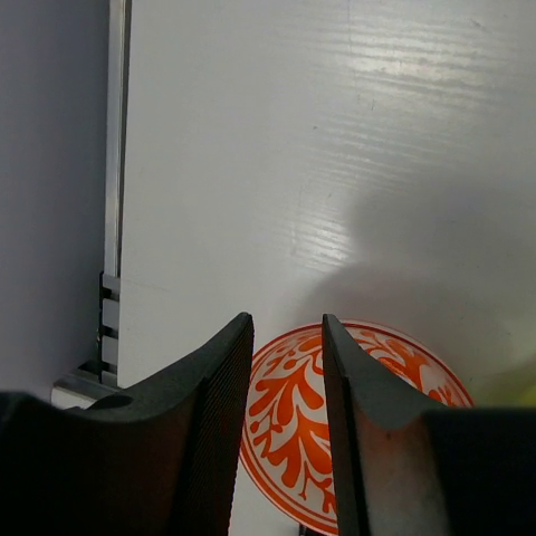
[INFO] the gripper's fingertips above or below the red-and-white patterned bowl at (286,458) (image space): above
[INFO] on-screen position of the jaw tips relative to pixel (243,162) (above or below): below
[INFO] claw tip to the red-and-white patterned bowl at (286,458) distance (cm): 11.3
